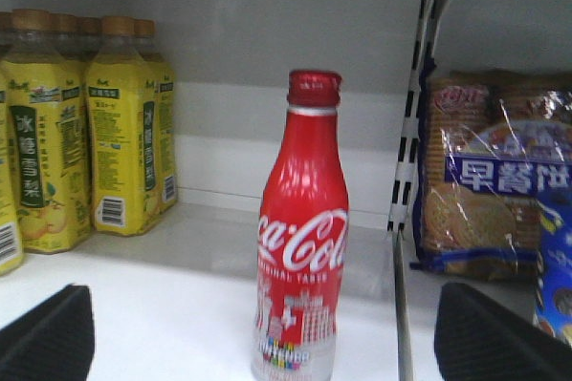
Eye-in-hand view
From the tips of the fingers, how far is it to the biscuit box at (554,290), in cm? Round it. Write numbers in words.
Twenty-seven centimetres
